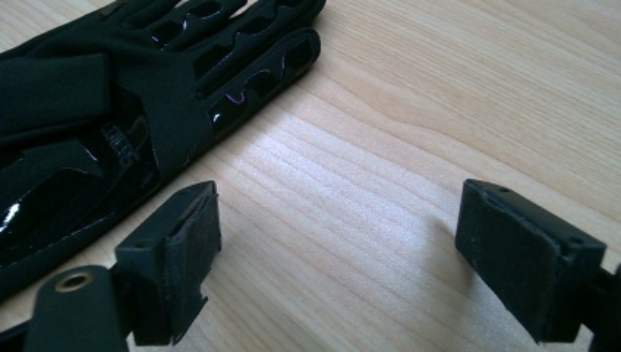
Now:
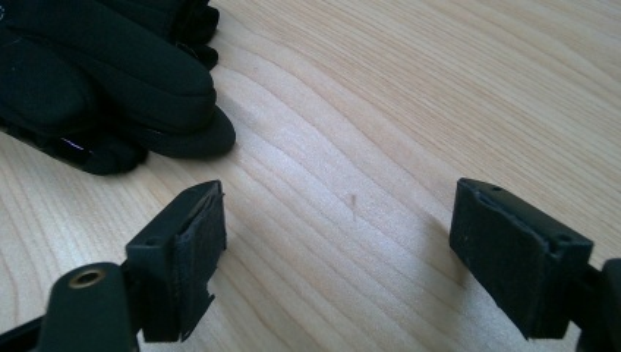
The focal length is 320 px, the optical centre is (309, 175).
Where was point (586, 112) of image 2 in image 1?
[481, 26]
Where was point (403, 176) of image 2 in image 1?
[331, 85]
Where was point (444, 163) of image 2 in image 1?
[365, 72]
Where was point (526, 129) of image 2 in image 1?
[432, 42]
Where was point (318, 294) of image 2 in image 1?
[262, 174]
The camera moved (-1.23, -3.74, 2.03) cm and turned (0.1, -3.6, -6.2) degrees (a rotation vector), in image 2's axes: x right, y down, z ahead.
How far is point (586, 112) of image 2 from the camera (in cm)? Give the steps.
Same point in image 1: (481, 26)
Lens distortion: small
Corrected for the turn = (481, 26) rotated by (-0.1, 3.6, 6.2) degrees = (524, 42)
Shift in y = 42 - 112 = -70 px
Pixels from centre = 42 - 175 = -133 px
Depth = (focal length × move down - pixels from centre × move ahead) / shift = (320 × (-3.74) - (-133) × 2.03) / (-70) = (-1196.8 - (-269.99)) / (-70) = -926.81 / (-70) = 13.2 cm
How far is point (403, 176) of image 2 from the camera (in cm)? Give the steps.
Same point in image 1: (331, 85)
Lens distortion: small
Corrected for the turn = (331, 85) rotated by (-0.1, 3.6, 6.2) degrees = (361, 89)
Shift in y = 89 - 176 = -87 px
Pixels from centre = 89 - 175 = -86 px
Depth = (focal length × move down - pixels from centre × move ahead) / shift = (320 × (-3.74) - (-86) × 2.03) / (-87) = (-1196.8 - (-174.58)) / (-87) = -1022.22 / (-87) = 11.7 cm
